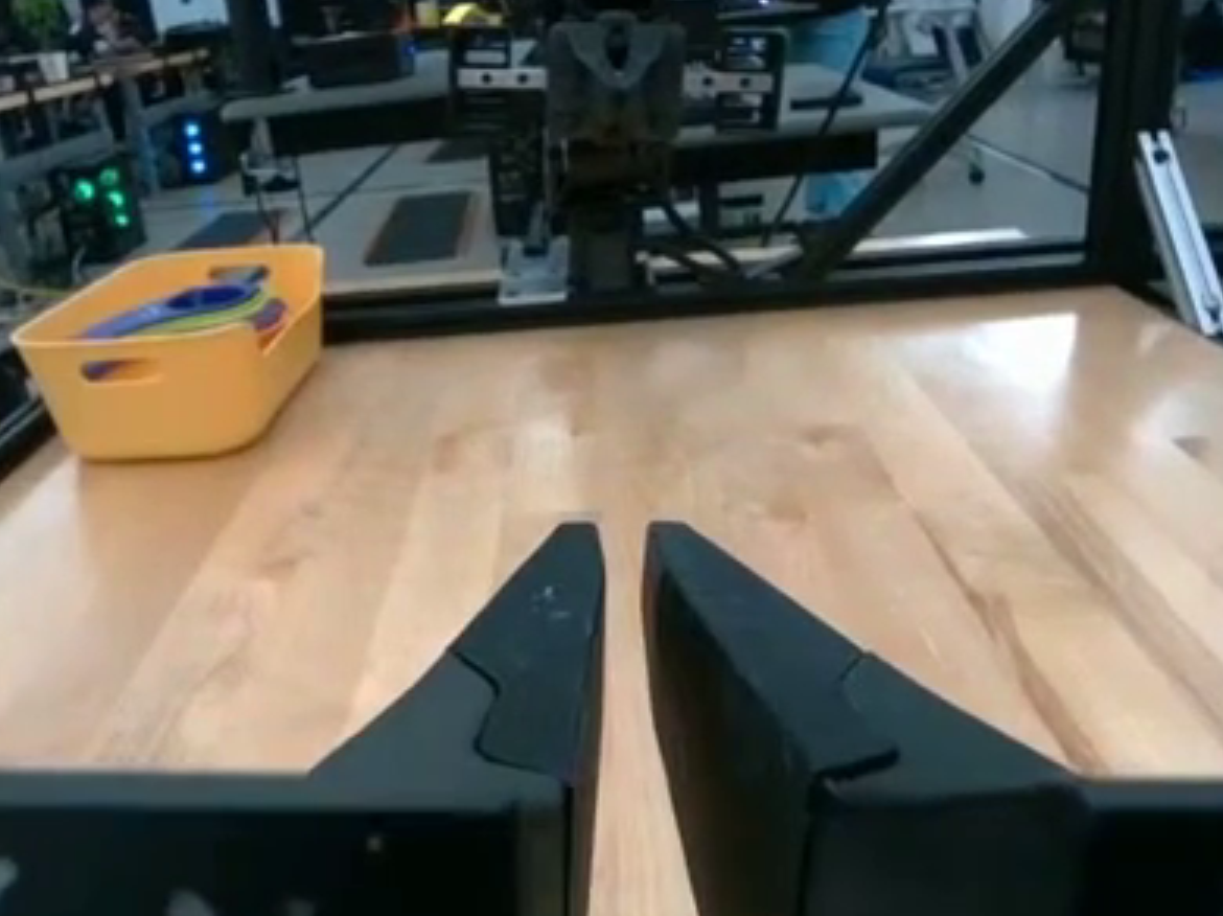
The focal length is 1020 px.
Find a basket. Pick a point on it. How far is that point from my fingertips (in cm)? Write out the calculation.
Where the fingertips would meet: pixel (617, 587), depth: about 11.0 cm
Basket: pixel (155, 396), depth: about 56.5 cm
Forward = object depth - fingertip depth = 56.5 - 11.0 = 45.5 cm
Right of the fingertips: about -21.5 cm
Down from the fingertips: about -2.6 cm
Straight-line distance = sqrt(forward^2 + right^2 + down^2) = sqrt(45.5^2 + (-21.5)^2 + (-2.6)^2) = 50.4 cm
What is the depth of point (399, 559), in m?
0.460
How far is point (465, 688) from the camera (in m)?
0.069
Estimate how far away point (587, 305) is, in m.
0.740
